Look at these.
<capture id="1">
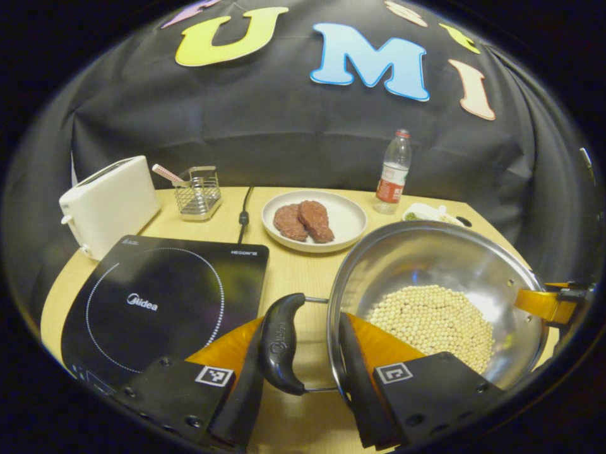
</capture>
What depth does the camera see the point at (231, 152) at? 0.498 meters
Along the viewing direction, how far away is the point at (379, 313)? 0.188 meters
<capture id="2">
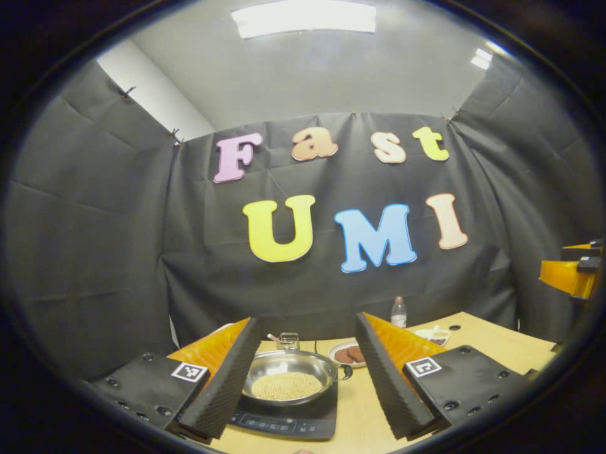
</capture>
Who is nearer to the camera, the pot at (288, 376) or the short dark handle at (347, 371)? the short dark handle
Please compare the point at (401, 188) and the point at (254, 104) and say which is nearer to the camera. the point at (401, 188)
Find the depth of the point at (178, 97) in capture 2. 1.611 meters
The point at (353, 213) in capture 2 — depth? 0.932 meters
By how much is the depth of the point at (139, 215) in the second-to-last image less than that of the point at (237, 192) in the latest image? 0.675 meters
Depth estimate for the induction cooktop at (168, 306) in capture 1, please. 0.164 meters
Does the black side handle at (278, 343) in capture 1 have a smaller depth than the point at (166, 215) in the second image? yes
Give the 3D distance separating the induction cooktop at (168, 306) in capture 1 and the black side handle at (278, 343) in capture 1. 0.149 meters
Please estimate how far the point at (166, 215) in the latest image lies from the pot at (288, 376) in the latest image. 1.120 meters
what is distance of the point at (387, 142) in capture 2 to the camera 1.040 meters
